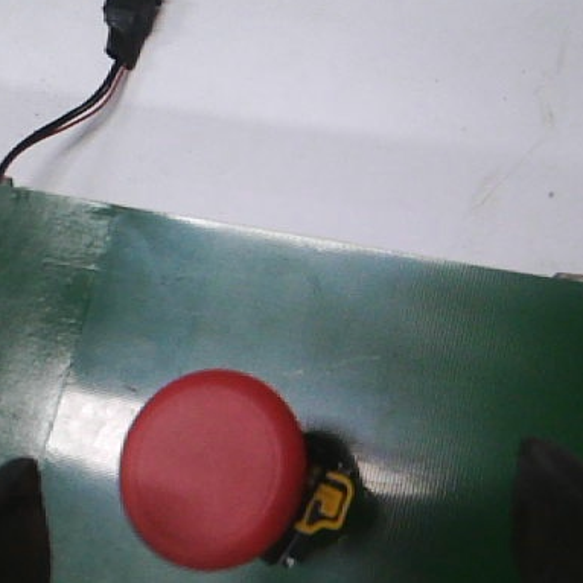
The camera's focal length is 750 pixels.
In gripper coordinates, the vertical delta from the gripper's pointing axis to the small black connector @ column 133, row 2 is 79 millimeters up.
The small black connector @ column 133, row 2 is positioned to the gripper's left.
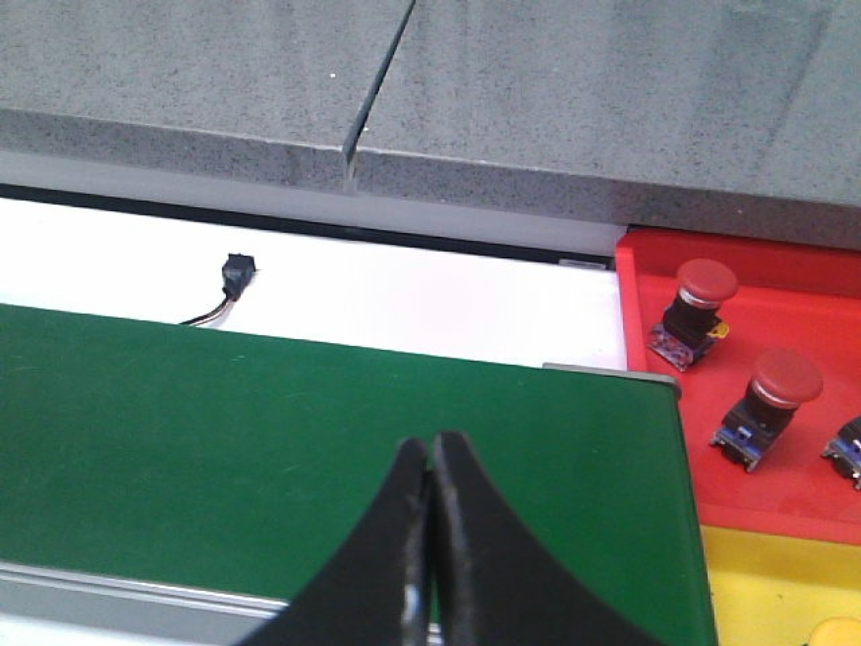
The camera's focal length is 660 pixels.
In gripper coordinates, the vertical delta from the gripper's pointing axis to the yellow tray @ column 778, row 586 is 201 millimeters down.
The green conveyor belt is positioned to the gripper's left.
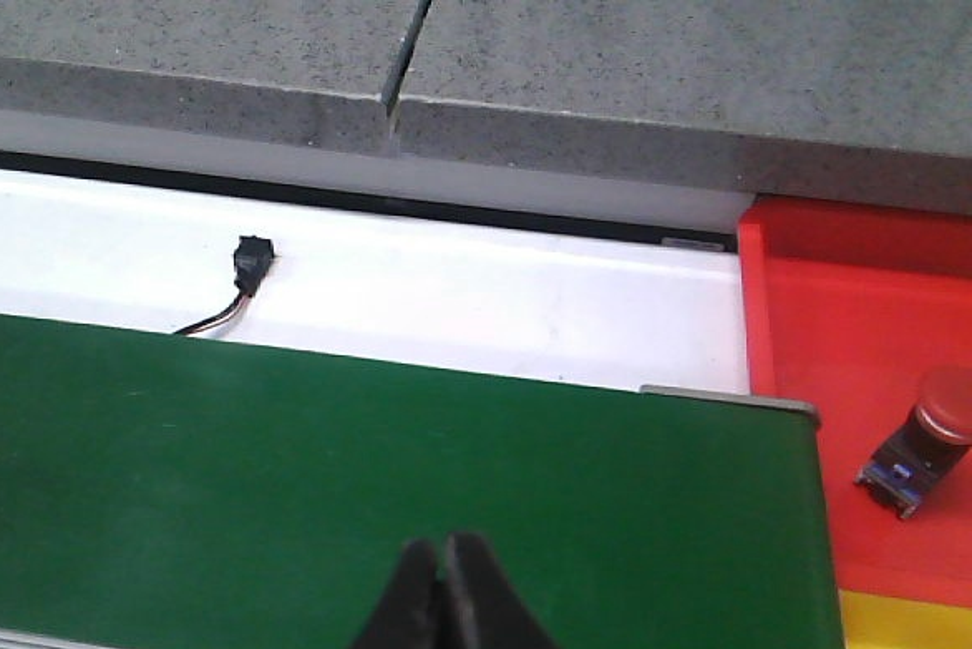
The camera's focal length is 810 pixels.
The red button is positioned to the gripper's right.
